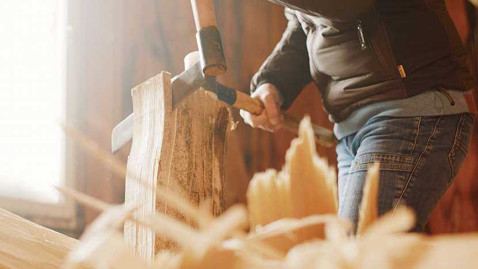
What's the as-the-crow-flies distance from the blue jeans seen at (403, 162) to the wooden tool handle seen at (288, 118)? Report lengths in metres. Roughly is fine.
0.57 m
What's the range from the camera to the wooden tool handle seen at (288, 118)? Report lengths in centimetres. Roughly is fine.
229 cm
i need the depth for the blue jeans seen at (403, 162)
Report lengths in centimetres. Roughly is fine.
179 cm
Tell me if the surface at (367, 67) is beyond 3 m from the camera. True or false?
False
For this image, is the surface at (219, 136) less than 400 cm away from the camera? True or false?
True
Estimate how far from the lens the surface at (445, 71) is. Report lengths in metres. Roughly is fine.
1.85 m
